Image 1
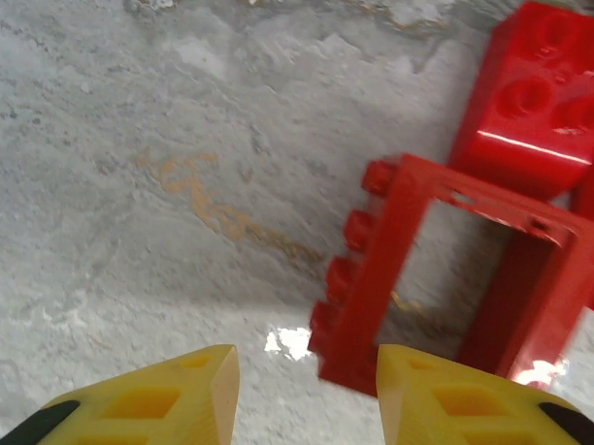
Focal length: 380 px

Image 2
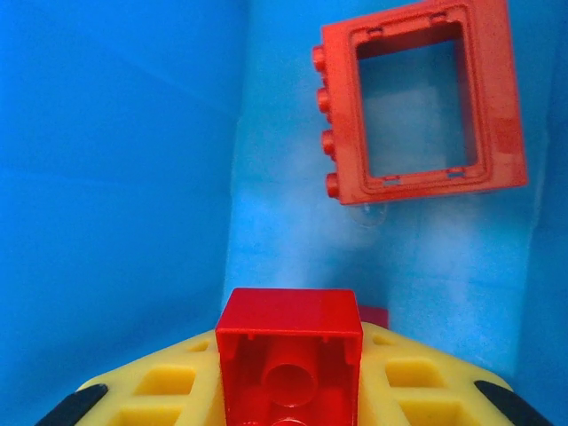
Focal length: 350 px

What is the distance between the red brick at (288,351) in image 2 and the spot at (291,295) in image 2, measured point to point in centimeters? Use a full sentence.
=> The 3D distance between the red brick at (288,351) in image 2 and the spot at (291,295) in image 2 comes to 1.4 cm.
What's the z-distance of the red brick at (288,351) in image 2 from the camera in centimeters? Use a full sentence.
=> From the lens, the red brick at (288,351) in image 2 is about 7.4 cm away.
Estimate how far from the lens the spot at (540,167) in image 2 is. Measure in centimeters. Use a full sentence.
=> The estimated depth of the spot at (540,167) in image 2 from the camera is 12.8 cm.
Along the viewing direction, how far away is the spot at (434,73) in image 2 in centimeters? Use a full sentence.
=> The distance between the lens and the spot at (434,73) in image 2 is 13.8 cm.
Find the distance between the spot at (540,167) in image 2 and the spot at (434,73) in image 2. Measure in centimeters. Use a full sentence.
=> The 3D distance between the spot at (540,167) in image 2 and the spot at (434,73) in image 2 comes to 5.4 cm.
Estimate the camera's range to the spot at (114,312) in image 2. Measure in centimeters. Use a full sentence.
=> The depth at the spot at (114,312) in image 2 is 10.0 cm.
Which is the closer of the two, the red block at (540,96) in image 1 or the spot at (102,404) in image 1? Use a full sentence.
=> Checking the red block at (540,96) in image 1 against the spot at (102,404) in image 1, the one with less depth is the spot at (102,404) in image 1.
